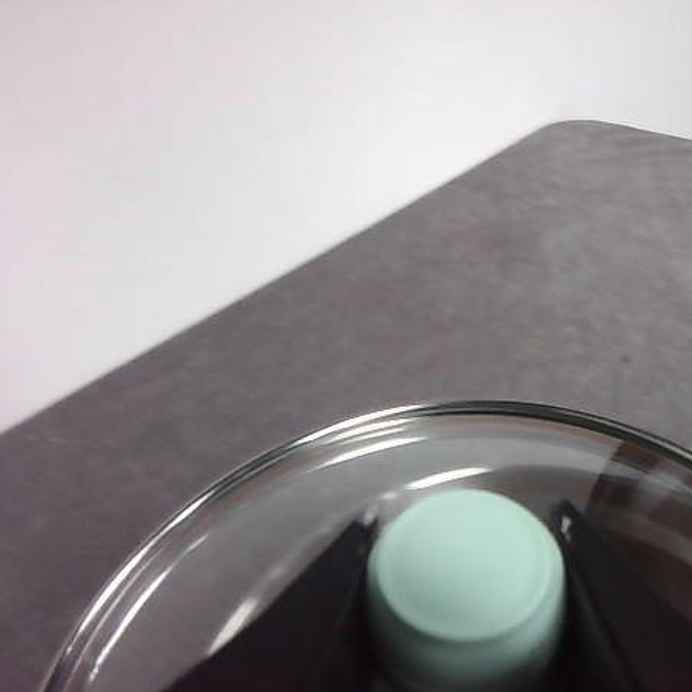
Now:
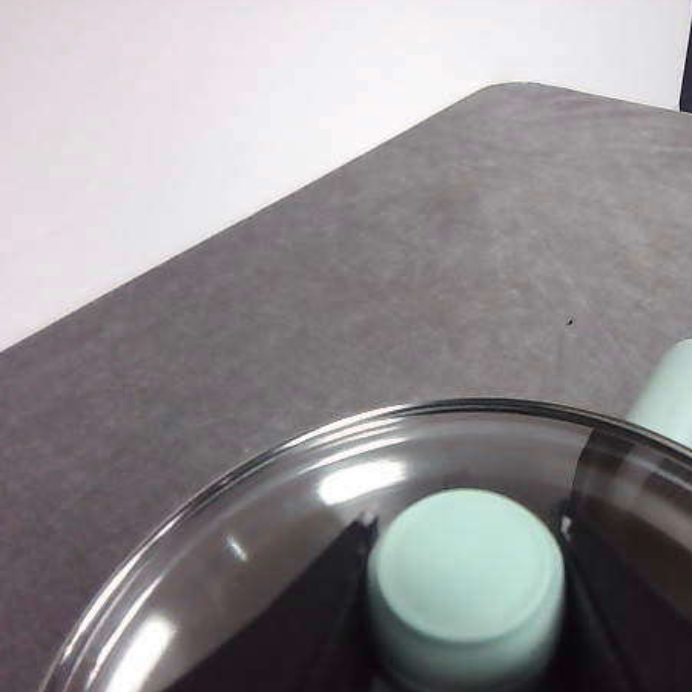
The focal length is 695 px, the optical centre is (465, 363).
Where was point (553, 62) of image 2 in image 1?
[612, 98]
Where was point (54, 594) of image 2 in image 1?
hidden
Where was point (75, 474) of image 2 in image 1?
[167, 493]
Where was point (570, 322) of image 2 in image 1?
[625, 360]
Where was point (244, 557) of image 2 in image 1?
moved
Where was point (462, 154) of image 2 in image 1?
[522, 192]
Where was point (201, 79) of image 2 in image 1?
[284, 128]
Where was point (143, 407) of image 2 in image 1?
[226, 432]
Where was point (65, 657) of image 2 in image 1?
moved
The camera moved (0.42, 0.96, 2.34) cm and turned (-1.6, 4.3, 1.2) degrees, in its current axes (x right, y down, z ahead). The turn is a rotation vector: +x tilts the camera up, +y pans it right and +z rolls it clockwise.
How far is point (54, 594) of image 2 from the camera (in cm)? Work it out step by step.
In image 1: hidden, so can't triangulate
Estimated depth: about 30.8 cm
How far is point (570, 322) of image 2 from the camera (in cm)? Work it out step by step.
In image 1: (625, 360)
Lens distortion: small
Without the rotation = (625, 360) rotated by (1.6, -4.3, -1.2) degrees = (571, 338)
Disparity in y = 338 - 322 = 16 px
Pixels from centre = 338 - 363 = -25 px
Depth = (focal length * move down - pixels from centre * move ahead) / disparity = (695 * 0.96 - (-25) * 2.34) / 16 = (667.2 - (-58.5)) / 16 = 725.7 / 16 = 45.4 cm
